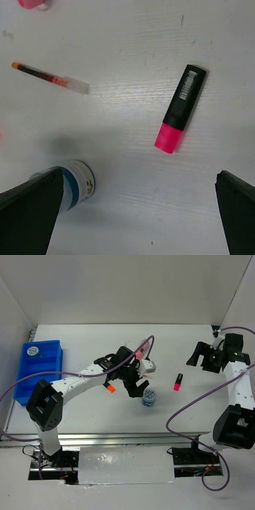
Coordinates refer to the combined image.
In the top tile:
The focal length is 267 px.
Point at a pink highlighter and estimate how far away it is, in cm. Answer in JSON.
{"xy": [180, 108], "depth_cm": 30.7}
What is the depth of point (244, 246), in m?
0.105
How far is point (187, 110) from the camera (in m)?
0.307
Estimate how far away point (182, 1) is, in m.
0.299
